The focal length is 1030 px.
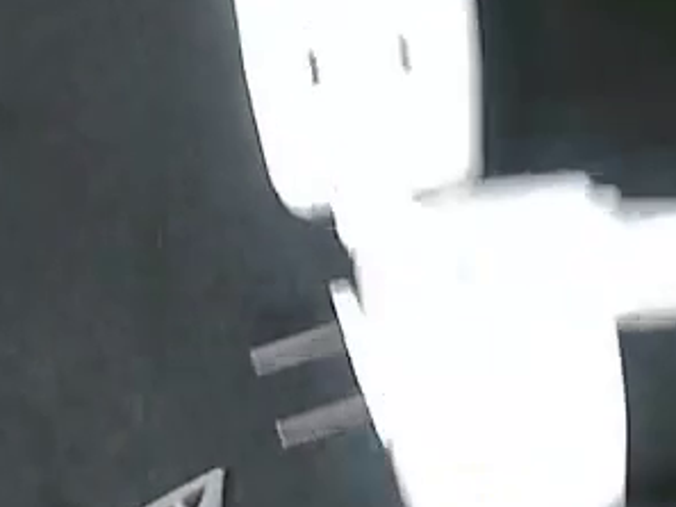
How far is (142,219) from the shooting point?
181 millimetres

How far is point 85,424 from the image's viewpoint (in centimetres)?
18.9

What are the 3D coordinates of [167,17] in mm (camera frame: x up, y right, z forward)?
(39, -28, 174)

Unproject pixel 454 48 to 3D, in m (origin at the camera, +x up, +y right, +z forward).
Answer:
(0.029, 0.017, 0.154)

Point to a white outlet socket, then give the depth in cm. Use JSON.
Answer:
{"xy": [349, 5], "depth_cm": 15.2}

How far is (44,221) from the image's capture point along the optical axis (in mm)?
182

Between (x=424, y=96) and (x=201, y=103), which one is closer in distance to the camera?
(x=424, y=96)

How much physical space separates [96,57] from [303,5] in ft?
0.136

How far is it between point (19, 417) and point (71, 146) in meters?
0.052

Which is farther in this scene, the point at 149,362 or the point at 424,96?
the point at 149,362

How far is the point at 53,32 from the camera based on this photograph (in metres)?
0.176

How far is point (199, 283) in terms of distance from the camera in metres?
0.183

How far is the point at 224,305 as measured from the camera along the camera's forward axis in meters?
0.183

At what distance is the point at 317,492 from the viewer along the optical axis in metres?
0.189

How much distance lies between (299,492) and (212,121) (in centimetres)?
6.9

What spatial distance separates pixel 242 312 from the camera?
7.21 inches

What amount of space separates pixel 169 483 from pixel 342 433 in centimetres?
3.5
